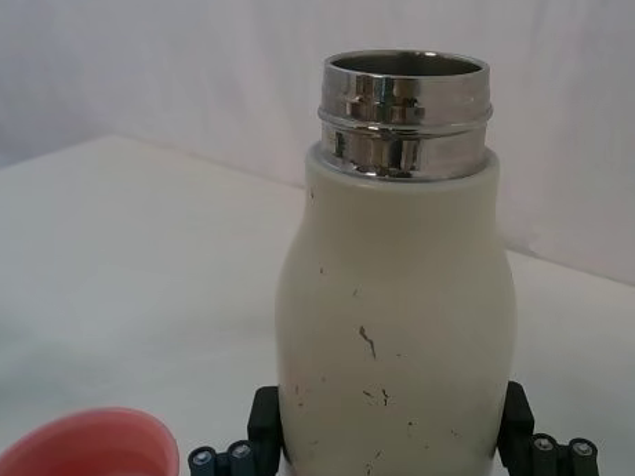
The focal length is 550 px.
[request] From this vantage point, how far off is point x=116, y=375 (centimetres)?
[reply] roughly 36.8 cm
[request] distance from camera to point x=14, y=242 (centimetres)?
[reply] roughly 53.4 cm
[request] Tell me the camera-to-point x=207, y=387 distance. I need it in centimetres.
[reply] roughly 35.5 cm
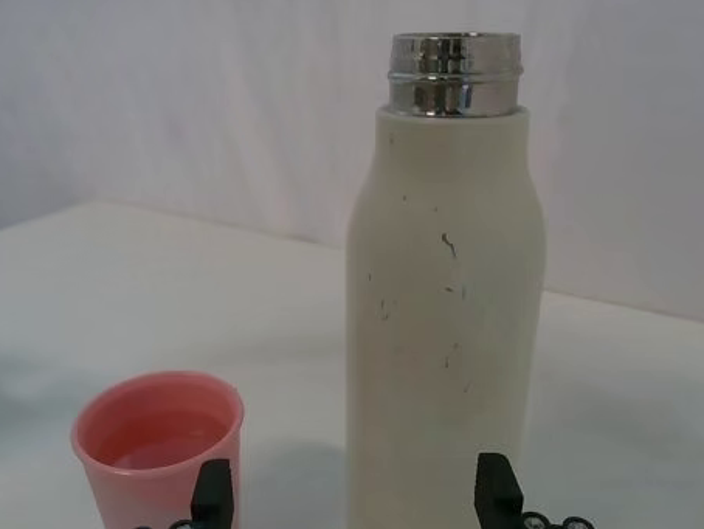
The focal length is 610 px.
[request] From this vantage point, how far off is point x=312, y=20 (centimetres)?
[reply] roughly 55.9 cm
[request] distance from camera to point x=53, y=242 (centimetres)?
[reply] roughly 69.2 cm
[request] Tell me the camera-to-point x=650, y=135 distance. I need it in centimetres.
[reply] roughly 45.9 cm
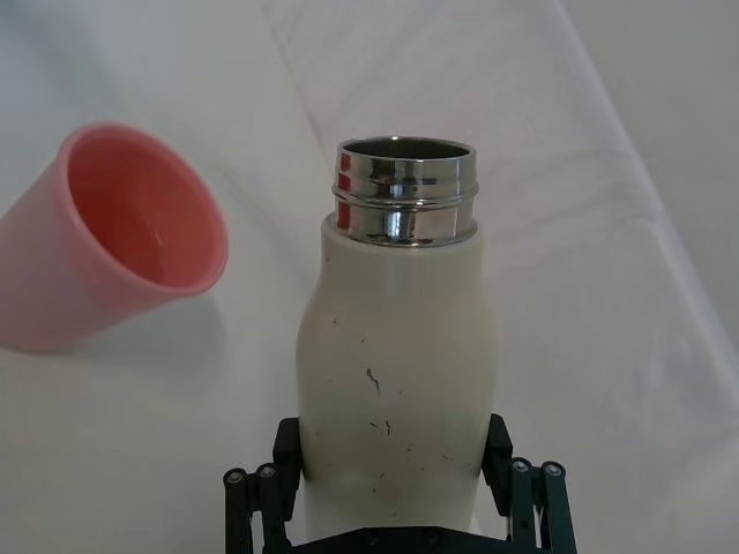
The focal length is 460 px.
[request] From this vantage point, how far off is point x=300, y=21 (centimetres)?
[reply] roughly 55.1 cm
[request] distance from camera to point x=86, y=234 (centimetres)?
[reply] roughly 13.3 cm
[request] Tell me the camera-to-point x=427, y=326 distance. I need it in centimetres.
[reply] roughly 12.1 cm
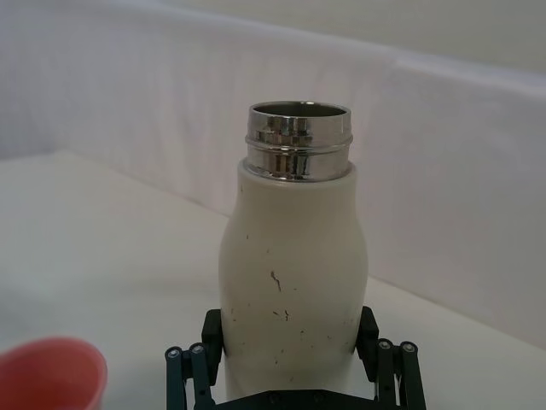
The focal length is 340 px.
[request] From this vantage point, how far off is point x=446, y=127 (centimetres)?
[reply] roughly 38.4 cm
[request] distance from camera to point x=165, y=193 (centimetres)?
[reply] roughly 62.8 cm
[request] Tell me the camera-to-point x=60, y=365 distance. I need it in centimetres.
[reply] roughly 21.0 cm
